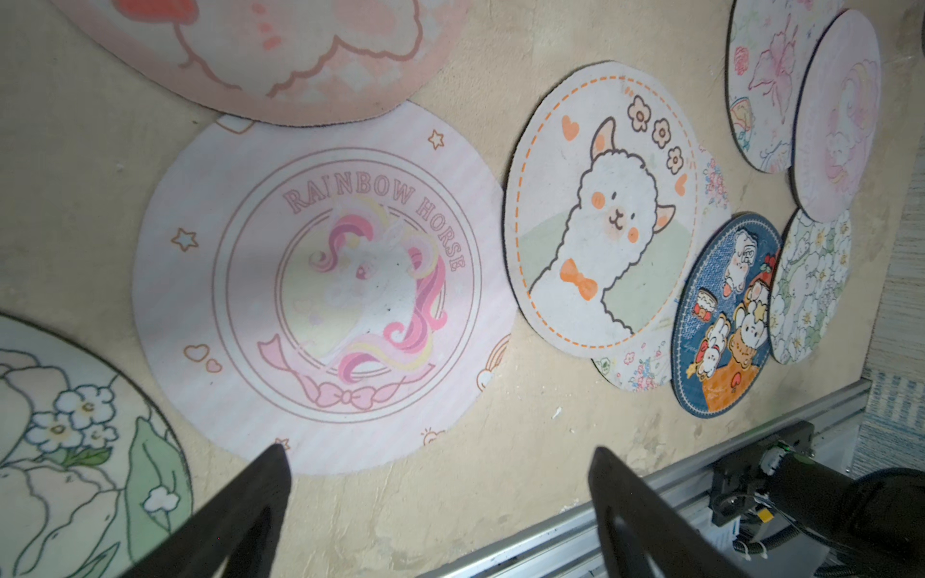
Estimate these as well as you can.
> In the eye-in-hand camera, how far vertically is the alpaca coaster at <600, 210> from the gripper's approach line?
Up by 3.1 centimetres.
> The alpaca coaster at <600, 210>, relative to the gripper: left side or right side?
Right.
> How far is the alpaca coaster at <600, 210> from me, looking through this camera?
Approximately 21.3 centimetres.
